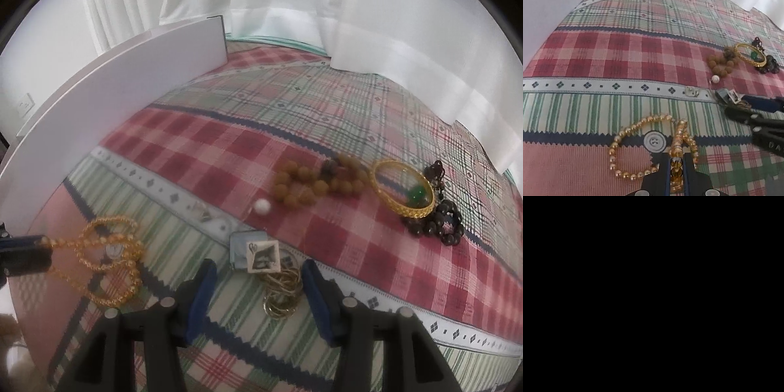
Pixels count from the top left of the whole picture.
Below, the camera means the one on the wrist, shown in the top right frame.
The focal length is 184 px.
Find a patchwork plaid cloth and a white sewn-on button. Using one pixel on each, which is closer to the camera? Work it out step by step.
Patchwork plaid cloth: at (623, 54), depth ≈ 22.1 cm
White sewn-on button: at (654, 142), depth ≈ 18.2 cm
Comparison: 18.2 < 22.1
Answer: white sewn-on button
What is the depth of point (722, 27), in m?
0.337
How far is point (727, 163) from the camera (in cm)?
19.8
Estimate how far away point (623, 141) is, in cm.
17.1
